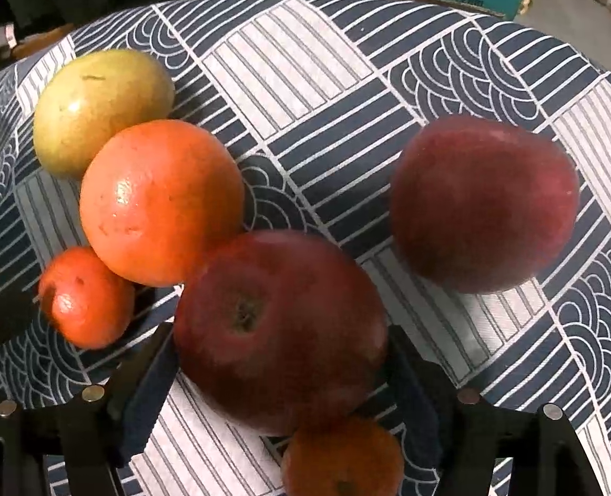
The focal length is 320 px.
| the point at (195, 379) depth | 8.5 centimetres |
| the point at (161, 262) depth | 10.6 centimetres |
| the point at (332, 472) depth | 8.7 centimetres |
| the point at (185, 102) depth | 16.6 centimetres |
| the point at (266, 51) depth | 15.8 centimetres |
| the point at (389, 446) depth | 9.4 centimetres |
